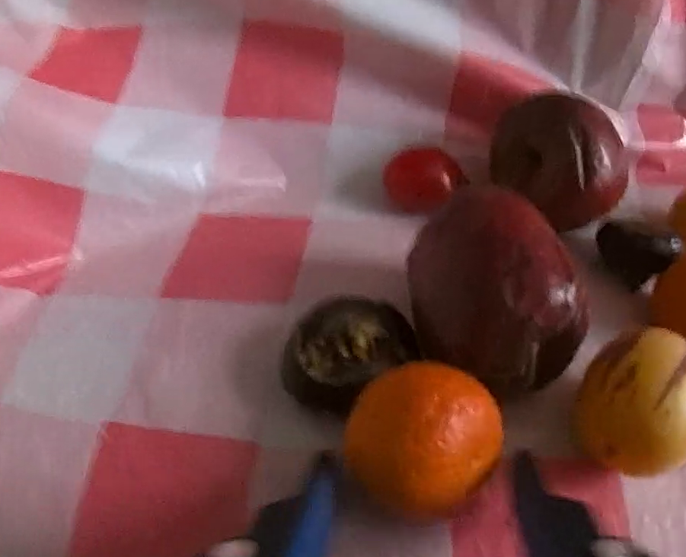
The surface at x=362, y=345 is at a depth of 13.0 centimeters.
The real-world distance between the surface at x=362, y=345 and the surface at x=451, y=113 is approximately 14.9 centimeters.
Looking through the camera, the surface at x=223, y=259 is about 19.4 centimeters away.
The vector from the surface at x=258, y=336 to the surface at x=38, y=232 has a length of 12.3 centimeters.
The estimated depth of the surface at x=451, y=113 from the camera is 22.6 centimeters.
The distance from the camera to the surface at x=446, y=465 is 9.7 centimeters.
